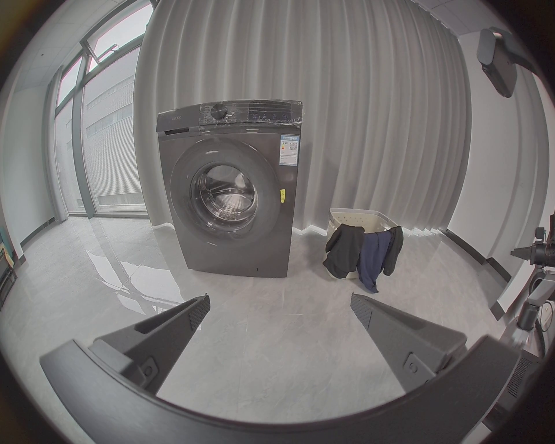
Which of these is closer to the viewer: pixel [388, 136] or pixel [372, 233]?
pixel [372, 233]
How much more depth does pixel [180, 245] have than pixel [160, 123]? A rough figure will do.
11 inches
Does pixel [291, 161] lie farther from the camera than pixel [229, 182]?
nope
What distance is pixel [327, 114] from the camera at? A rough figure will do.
37 inches
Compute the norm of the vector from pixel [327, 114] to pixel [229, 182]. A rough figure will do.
36 inches
